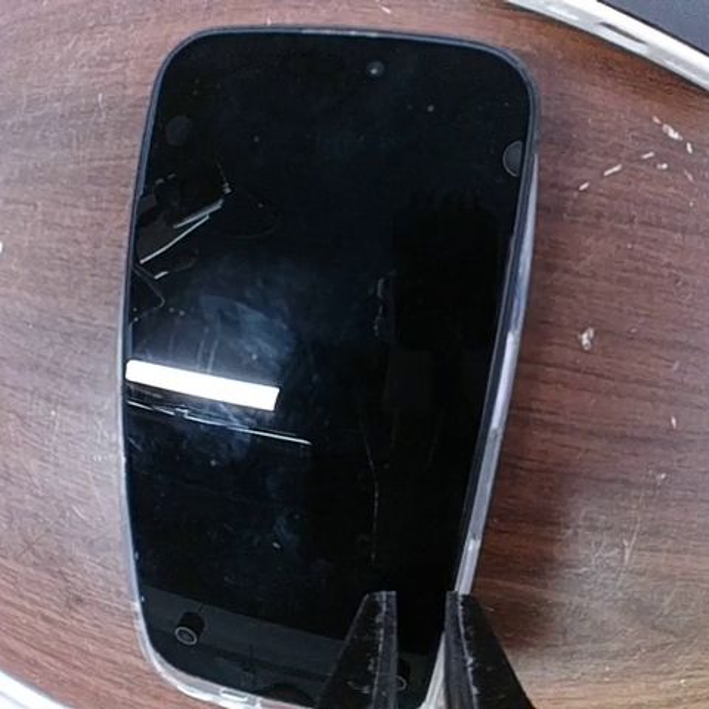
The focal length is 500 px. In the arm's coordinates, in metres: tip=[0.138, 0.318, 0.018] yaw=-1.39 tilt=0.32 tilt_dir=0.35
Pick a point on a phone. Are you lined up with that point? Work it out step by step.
Phone: at (333, 222)
Spot straight below the gripper: (430, 603)
Error right in the image: about -0.017 m
Error up in the image: about 0.078 m
Image right, in the arm's axes = (cos(yaw), sin(yaw)) = (cos(-1.39), sin(-1.39)) = (0.180, -0.984)
Image up, in the arm's axes = (-sin(yaw), cos(yaw)) = (0.984, 0.180)
Move = error right * image right + error up * image up = -0.017 * (0.180, -0.984) + 0.078 * (0.984, 0.180) = (0.074, 0.031) m
Target = tip + move = (0.138, 0.318) + (0.074, 0.031) = (0.212, 0.349) m
Length of the move = sqrt(0.074^2 + 0.031^2) = 0.080 m
Lined up (within 0.02 m)? 0.080 >= 0.02, so no
